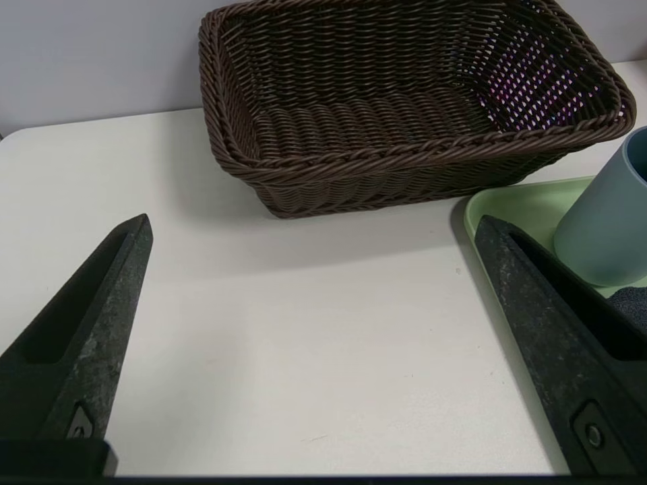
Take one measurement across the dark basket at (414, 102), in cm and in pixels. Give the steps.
True size ≈ 29.9 cm
Edge pixels: (204, 117), (613, 69)
Size in pixels = sqrt((613 - 204)^2 + (117 - 69)^2) = 412 px
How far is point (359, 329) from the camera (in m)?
0.317
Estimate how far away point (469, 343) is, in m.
0.307
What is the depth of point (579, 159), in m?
0.393
